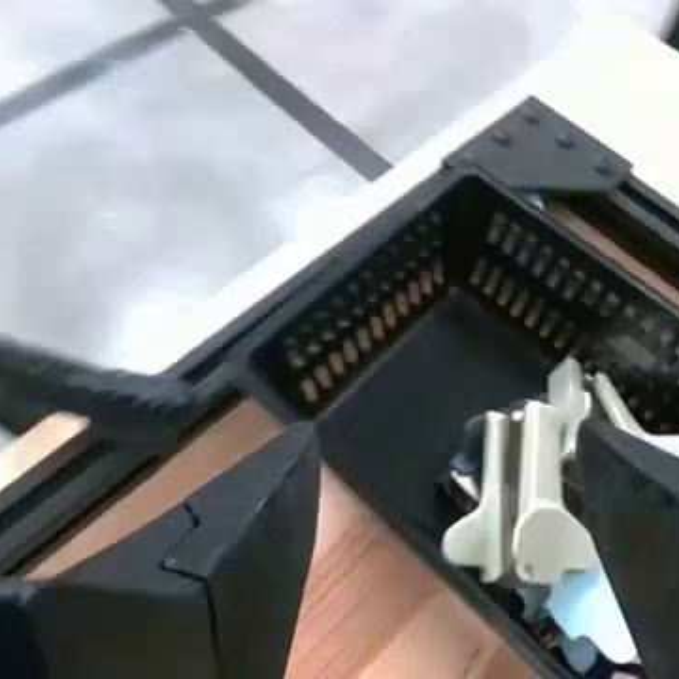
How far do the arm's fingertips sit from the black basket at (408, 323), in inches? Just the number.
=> 5.4
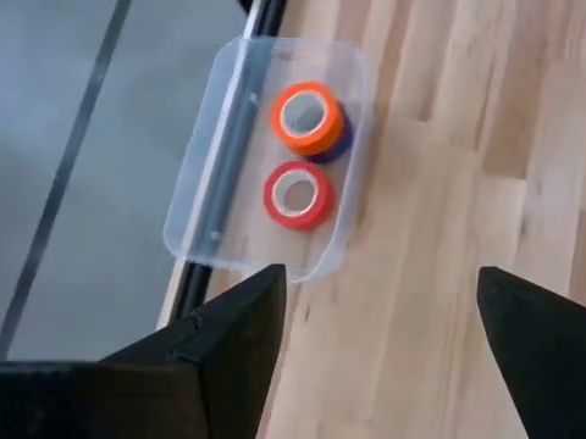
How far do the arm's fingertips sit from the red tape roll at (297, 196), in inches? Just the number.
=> 11.0
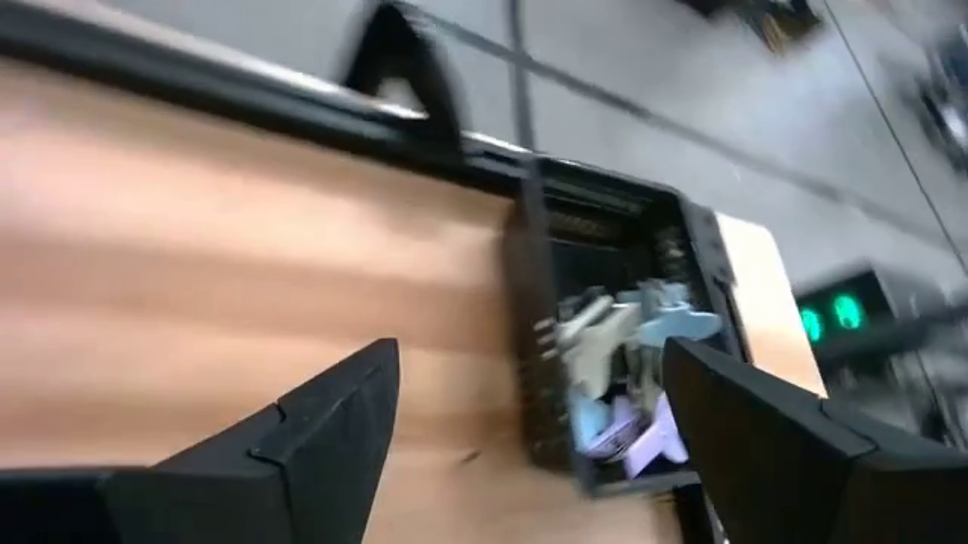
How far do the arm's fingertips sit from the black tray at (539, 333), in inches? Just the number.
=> 4.4
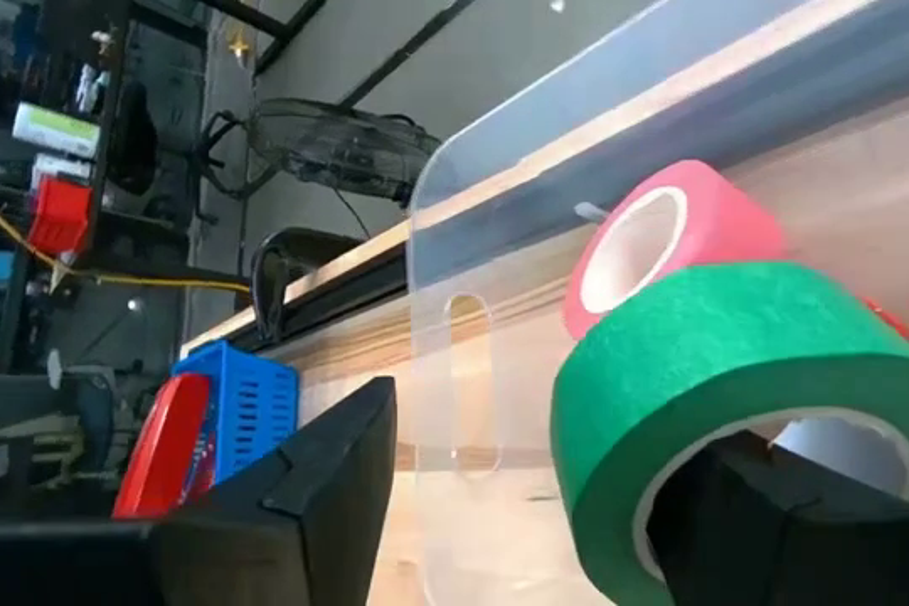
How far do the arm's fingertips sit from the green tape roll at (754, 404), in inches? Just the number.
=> 1.9
